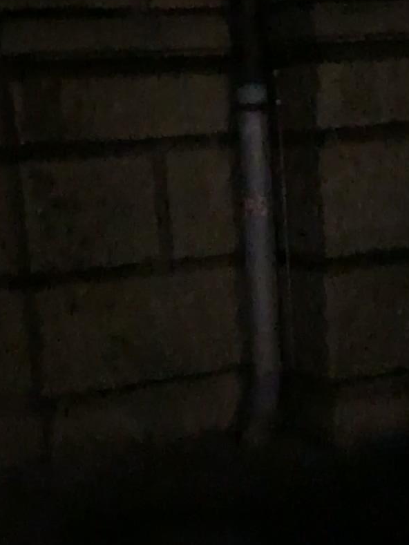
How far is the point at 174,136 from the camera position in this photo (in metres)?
4.64

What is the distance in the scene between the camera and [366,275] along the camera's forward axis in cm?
449

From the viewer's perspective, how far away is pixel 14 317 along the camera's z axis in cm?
458

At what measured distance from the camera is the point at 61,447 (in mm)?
4639

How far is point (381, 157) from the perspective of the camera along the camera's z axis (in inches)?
177

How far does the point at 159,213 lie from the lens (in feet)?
15.3

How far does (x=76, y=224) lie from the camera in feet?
15.0

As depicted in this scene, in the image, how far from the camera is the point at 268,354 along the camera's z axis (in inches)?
189
